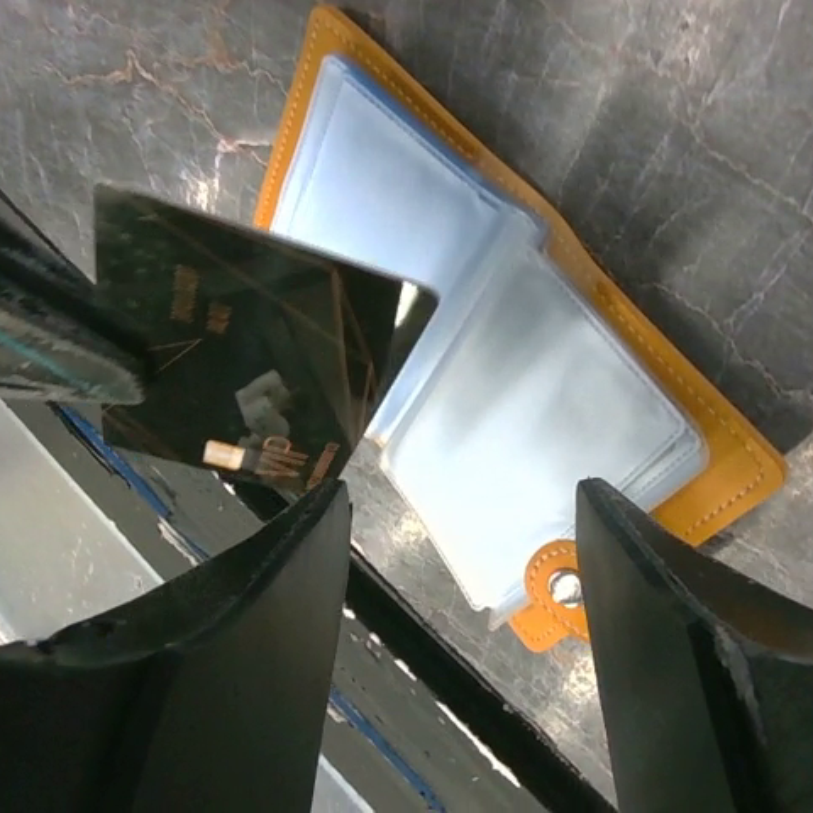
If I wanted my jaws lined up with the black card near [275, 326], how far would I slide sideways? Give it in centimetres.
Estimate: 3.5 centimetres to the left.
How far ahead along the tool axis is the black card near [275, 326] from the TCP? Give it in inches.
Around 0.6 inches forward.
